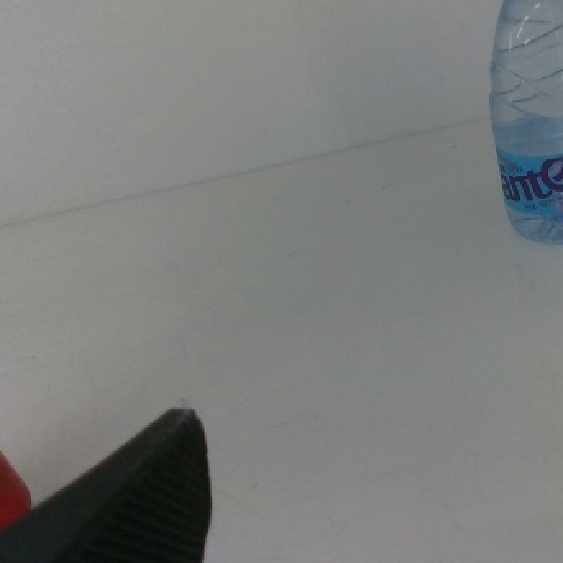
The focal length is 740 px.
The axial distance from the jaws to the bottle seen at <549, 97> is 300 mm.
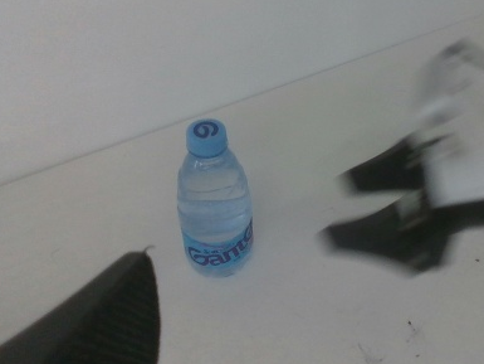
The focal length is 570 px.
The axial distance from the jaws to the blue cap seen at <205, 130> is 328 mm.
